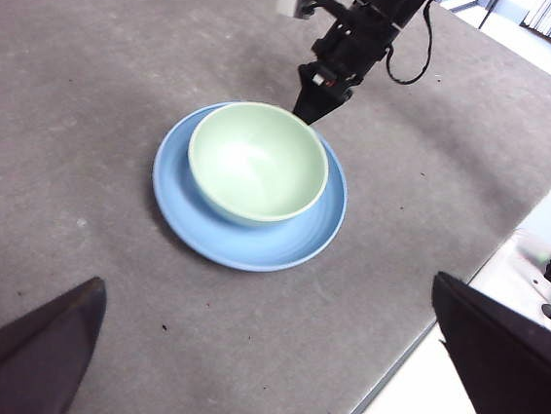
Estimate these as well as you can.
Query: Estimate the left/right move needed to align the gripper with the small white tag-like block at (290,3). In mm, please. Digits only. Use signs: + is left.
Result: -20
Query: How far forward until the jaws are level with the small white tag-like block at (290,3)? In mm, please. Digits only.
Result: 411
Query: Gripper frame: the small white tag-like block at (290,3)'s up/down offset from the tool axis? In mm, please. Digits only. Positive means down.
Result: -83
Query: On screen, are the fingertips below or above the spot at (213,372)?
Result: above
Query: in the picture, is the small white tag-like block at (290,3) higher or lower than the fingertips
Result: higher
